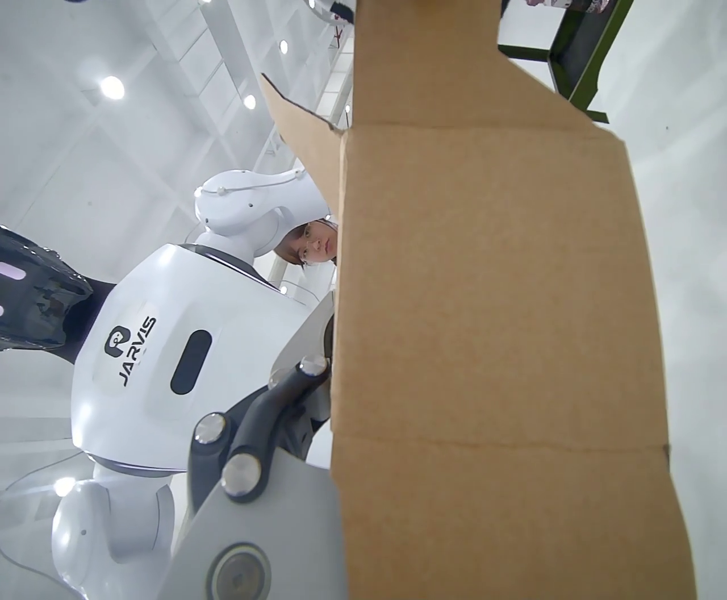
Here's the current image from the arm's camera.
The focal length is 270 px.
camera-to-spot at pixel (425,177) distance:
62mm
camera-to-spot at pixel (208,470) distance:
61mm
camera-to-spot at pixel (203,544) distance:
50mm
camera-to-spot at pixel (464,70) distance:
60mm
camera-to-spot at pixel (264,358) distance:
318mm
